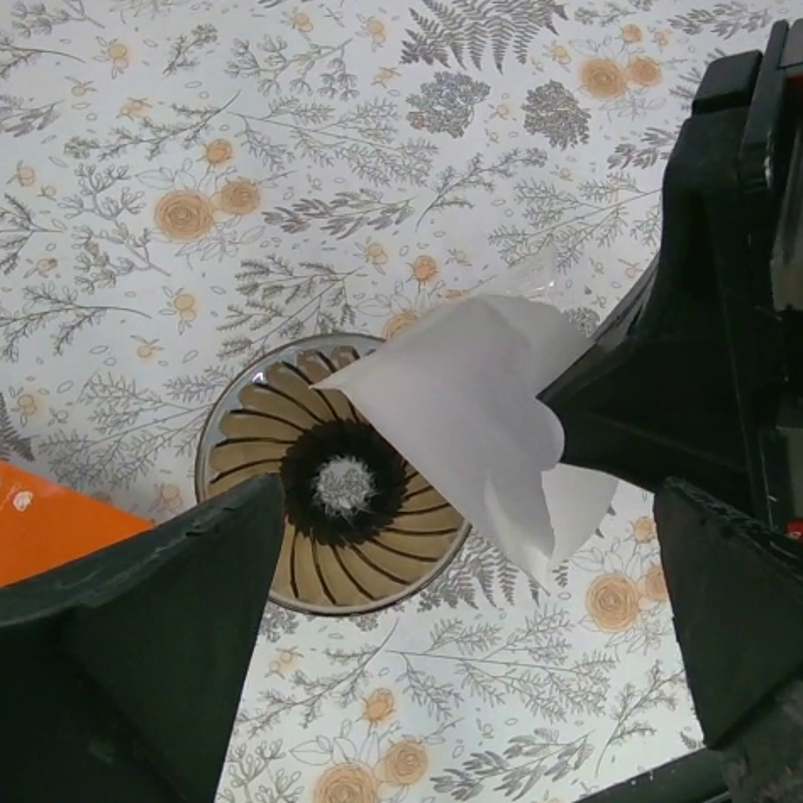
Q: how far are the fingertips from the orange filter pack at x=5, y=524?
0.333 m
